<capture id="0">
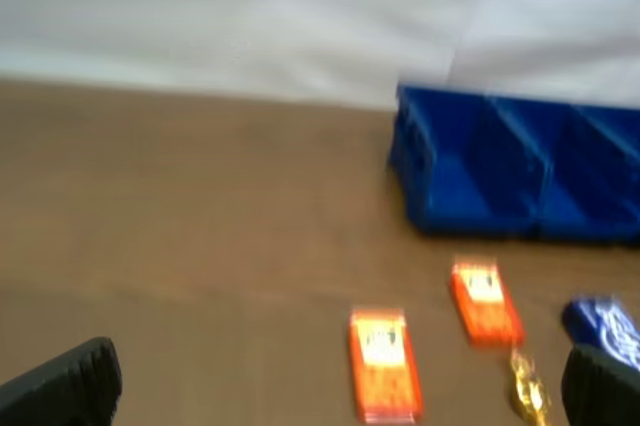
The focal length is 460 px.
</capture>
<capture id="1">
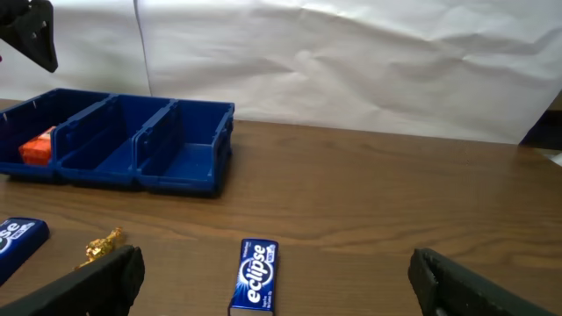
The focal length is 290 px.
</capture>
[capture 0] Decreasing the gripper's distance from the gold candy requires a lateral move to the right.
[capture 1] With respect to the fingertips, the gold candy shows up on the left side of the frame.
